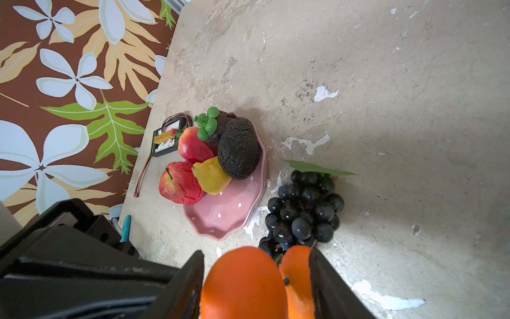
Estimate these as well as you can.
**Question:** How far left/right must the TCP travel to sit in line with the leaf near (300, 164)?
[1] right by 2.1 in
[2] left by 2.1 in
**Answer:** [1] right by 2.1 in

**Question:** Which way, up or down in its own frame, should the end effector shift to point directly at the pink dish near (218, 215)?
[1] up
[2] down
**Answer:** [2] down

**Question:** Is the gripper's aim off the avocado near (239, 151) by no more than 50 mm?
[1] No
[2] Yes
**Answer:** [2] Yes

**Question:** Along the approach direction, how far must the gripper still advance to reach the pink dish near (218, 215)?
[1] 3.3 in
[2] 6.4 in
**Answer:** [2] 6.4 in

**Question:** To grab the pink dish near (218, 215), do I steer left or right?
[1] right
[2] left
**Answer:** [2] left

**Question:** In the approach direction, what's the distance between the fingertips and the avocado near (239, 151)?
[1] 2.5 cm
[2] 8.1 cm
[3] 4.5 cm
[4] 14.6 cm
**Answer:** [4] 14.6 cm

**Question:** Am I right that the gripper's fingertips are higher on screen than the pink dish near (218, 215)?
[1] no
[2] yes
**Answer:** [1] no

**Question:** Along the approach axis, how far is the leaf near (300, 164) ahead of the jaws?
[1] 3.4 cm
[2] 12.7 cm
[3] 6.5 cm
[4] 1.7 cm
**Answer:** [2] 12.7 cm

